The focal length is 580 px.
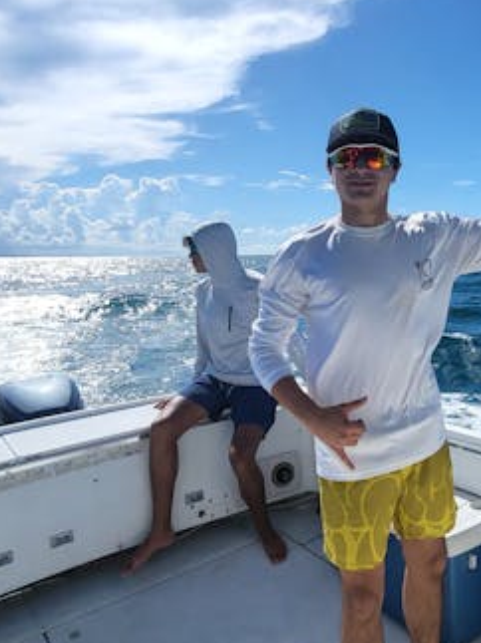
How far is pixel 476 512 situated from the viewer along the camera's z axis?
182 cm

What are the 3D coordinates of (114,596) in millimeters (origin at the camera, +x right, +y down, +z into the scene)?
(-461, 1069, 2354)

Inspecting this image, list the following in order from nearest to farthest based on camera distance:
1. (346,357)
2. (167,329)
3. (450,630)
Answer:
(346,357), (450,630), (167,329)

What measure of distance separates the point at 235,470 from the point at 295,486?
386mm

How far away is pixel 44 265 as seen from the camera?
66.7m

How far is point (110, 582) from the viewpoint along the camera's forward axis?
245 cm

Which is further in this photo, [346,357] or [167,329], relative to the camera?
[167,329]

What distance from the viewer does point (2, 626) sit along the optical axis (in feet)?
7.45

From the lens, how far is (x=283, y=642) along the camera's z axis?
6.47ft

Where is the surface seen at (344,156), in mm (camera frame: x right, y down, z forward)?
(245, -371, 1284)

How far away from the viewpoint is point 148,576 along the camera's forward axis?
2455 millimetres

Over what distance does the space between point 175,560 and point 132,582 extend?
0.19m

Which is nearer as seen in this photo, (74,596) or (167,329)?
(74,596)

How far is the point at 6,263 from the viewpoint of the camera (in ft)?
238

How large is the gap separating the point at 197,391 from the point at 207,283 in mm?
531

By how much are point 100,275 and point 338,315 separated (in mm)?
45183

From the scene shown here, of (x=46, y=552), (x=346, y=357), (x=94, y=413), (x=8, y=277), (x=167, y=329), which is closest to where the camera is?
(x=346, y=357)

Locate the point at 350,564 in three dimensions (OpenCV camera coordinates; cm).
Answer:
(27, 57, 133)

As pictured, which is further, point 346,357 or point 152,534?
point 152,534

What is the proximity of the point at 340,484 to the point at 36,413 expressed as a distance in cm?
207

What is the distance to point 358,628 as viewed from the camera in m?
1.37

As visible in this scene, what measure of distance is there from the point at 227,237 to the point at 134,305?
12.7 metres

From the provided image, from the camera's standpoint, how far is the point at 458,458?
79.5 inches
